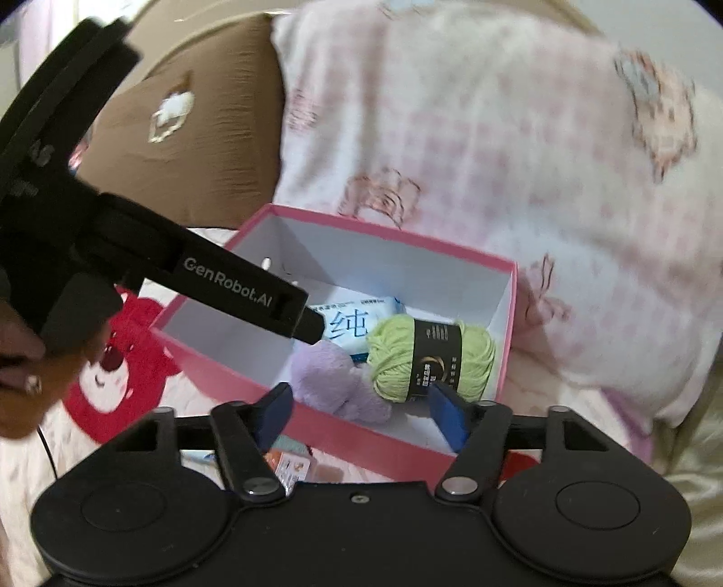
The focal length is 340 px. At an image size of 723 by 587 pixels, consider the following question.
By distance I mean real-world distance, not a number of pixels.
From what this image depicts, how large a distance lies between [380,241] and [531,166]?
180 mm

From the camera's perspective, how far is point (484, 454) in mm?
68

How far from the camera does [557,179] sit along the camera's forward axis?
10.79 inches

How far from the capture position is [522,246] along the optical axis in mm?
320

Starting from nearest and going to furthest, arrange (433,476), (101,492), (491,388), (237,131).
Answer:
(101,492)
(433,476)
(491,388)
(237,131)

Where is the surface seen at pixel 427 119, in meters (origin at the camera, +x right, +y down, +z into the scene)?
(0.073, -0.212, 0.320)

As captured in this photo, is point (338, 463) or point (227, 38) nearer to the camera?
point (338, 463)

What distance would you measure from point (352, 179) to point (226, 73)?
0.941 feet

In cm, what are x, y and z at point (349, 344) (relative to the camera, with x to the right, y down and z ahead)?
(-1.2, 3.3, 35.1)

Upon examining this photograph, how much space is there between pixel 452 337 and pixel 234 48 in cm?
52.6

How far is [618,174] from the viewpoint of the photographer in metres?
0.24

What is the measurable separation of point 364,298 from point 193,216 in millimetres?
343

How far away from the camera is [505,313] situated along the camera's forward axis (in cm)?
29.2

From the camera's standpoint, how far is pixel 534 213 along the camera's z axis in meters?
0.30

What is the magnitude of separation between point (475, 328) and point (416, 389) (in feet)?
0.27

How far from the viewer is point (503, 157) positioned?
29.6cm

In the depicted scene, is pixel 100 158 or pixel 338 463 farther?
pixel 100 158

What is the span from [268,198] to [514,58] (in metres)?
0.40

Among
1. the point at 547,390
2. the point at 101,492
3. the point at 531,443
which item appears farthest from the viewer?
the point at 547,390

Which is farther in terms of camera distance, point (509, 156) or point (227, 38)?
point (227, 38)

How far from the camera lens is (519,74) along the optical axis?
247mm

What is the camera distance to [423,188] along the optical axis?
0.36 meters

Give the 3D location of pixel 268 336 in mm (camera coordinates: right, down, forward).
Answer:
(-110, 28, 388)
